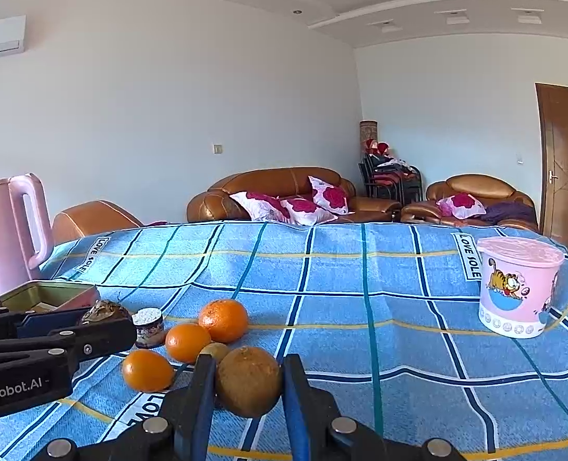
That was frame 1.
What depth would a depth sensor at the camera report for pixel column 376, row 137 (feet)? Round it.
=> Approximately 14 ft
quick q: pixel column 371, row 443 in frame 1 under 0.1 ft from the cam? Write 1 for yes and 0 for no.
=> 0
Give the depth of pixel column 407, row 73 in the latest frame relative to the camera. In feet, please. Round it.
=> Approximately 13 ft
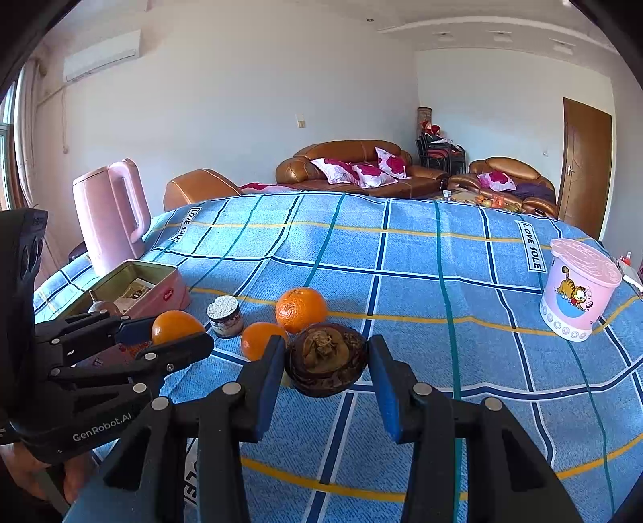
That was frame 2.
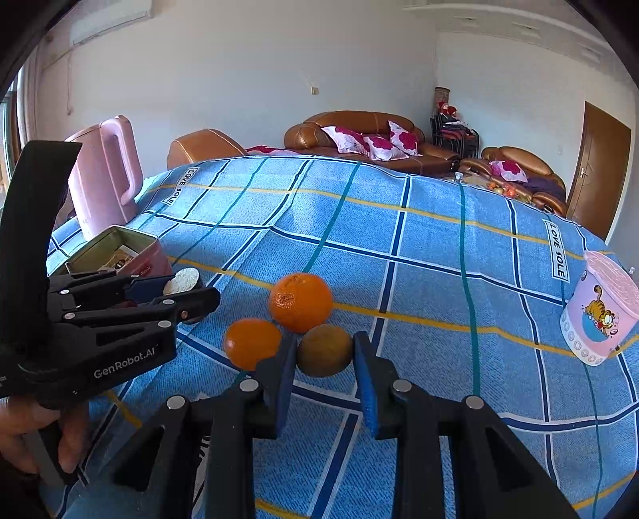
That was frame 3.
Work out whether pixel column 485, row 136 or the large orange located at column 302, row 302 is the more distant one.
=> Pixel column 485, row 136
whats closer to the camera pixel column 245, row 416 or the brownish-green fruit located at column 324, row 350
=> Pixel column 245, row 416
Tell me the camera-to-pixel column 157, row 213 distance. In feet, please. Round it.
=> Approximately 1 ft
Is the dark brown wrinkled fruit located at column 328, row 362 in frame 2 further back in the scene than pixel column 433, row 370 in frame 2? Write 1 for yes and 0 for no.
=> 0
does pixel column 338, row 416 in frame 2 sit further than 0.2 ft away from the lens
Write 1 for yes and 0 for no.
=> 1
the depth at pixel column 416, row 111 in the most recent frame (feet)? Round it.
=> Approximately 10 ft
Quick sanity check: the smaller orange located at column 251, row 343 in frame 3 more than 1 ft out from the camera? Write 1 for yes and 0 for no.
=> 0
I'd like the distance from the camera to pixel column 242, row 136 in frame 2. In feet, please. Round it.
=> Approximately 7 ft
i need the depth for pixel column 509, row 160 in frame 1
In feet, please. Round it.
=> Approximately 10 ft
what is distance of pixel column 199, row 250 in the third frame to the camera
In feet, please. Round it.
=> Approximately 1 ft
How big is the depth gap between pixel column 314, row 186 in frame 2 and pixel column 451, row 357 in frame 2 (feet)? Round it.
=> Approximately 6 ft
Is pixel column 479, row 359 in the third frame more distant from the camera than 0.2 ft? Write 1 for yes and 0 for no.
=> 1
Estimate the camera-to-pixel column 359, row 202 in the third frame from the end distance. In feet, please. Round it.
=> Approximately 12 ft
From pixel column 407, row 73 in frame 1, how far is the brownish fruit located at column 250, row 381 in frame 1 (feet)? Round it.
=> Approximately 16 ft
